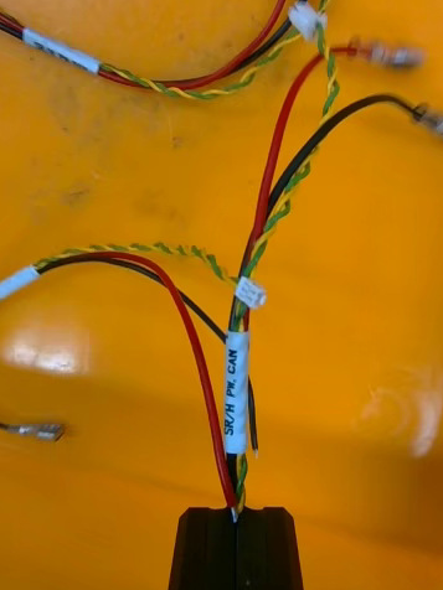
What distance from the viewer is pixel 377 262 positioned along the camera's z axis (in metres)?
0.153

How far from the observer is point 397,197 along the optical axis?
5.70 inches

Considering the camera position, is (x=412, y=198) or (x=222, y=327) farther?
(x=222, y=327)

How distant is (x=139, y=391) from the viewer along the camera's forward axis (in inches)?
7.27

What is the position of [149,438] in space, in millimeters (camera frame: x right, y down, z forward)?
(-28, 56, 192)

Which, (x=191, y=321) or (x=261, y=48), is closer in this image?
(x=261, y=48)

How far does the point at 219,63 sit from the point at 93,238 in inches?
2.69

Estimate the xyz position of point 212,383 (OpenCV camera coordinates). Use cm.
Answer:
(-0.3, 3.2, 17.8)

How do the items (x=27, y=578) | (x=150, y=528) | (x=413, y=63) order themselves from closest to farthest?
(x=413, y=63)
(x=27, y=578)
(x=150, y=528)

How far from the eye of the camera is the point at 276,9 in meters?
0.128

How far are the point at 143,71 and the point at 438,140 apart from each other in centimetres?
8.8

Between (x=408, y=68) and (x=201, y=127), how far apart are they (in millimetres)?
61

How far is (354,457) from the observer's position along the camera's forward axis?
18.2cm

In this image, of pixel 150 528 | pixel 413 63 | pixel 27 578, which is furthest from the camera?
pixel 150 528

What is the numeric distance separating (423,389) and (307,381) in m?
0.040

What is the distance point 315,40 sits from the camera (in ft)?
0.434

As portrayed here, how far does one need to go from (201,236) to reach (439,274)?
0.251 ft

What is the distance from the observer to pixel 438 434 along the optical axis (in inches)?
6.82

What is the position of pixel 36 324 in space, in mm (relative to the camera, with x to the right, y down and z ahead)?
(-67, 11, 180)

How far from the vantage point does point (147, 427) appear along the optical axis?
0.190 metres

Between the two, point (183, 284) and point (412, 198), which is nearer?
point (412, 198)

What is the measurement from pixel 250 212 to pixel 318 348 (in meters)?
0.052

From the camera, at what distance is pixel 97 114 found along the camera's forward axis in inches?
5.86
